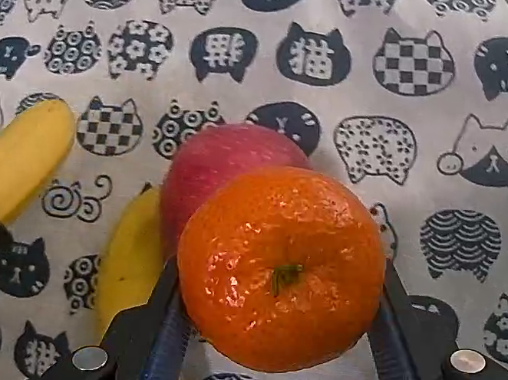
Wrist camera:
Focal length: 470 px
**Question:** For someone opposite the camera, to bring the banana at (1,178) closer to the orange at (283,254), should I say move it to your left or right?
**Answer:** left

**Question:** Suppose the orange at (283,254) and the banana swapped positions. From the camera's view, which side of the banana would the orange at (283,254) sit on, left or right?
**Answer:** left

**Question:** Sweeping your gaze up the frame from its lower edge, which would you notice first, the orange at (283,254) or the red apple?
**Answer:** the orange

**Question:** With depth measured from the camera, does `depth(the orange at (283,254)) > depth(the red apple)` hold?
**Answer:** no

